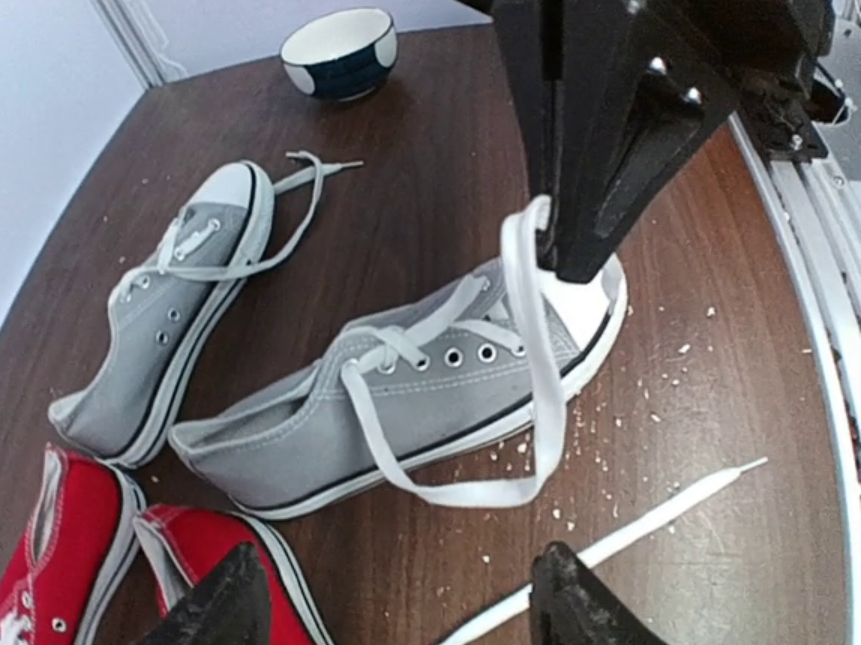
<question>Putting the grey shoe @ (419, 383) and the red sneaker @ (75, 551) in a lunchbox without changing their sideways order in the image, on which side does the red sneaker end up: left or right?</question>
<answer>left</answer>
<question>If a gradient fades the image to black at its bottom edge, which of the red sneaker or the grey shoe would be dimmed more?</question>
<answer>the red sneaker</answer>
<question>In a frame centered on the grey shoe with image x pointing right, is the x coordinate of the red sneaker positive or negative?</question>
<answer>negative</answer>
